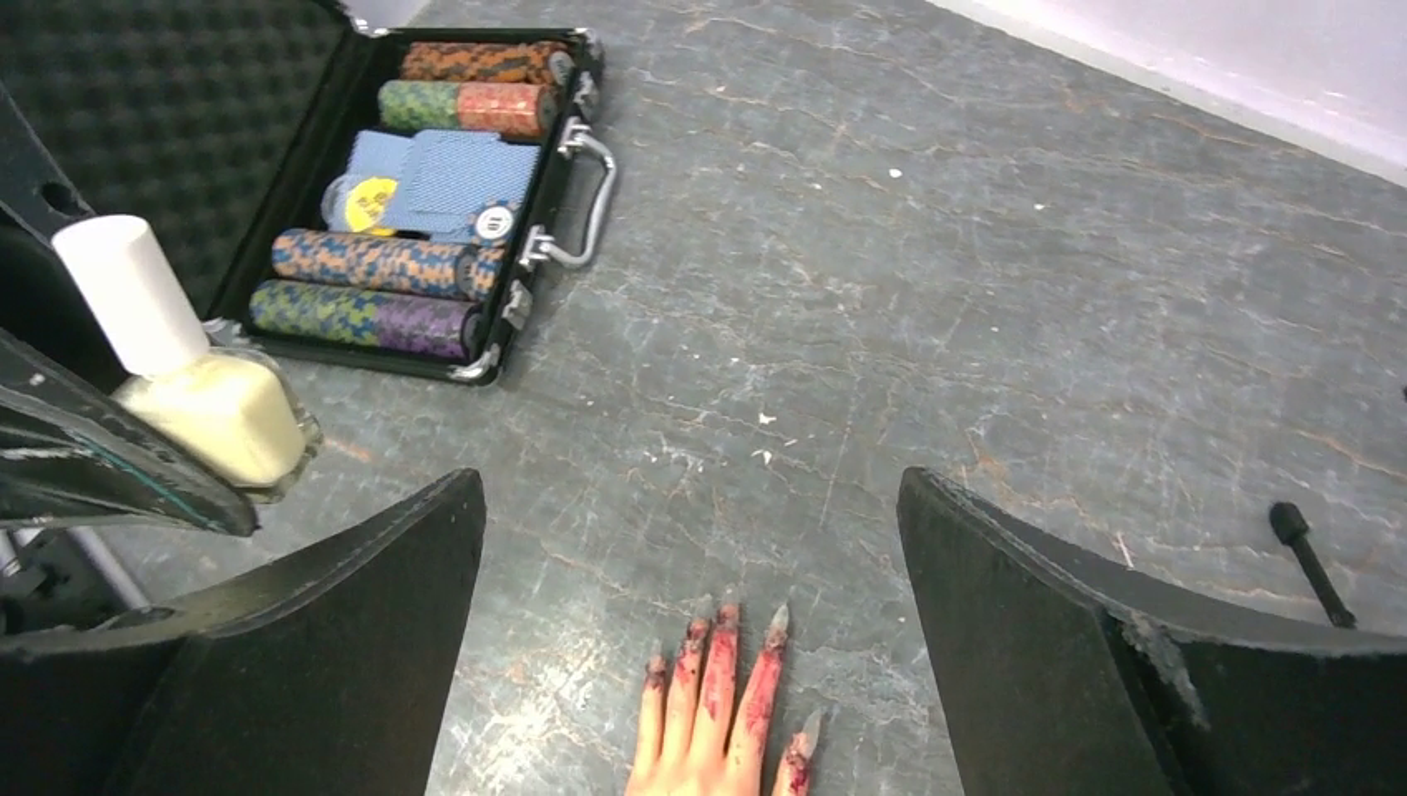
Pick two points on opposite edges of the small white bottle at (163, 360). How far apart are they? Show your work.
Actual size ≈ 2.6 cm
Endpoints: (116, 401), (201, 329)
Apparent size = √((201 − 116)² + (401 − 329)²) = 111 px
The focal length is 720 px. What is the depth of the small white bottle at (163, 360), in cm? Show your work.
Distance from the camera = focal length × actual size / apparent size = 720 × 2.6 / 111 = 16.9 cm
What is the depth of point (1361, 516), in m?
0.379
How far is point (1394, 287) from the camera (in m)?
0.418
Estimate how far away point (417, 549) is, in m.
0.112
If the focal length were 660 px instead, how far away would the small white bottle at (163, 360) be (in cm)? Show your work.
Distance from the camera = focal length × actual size / apparent size = 660 × 2.6 / 111 = 15.5 cm
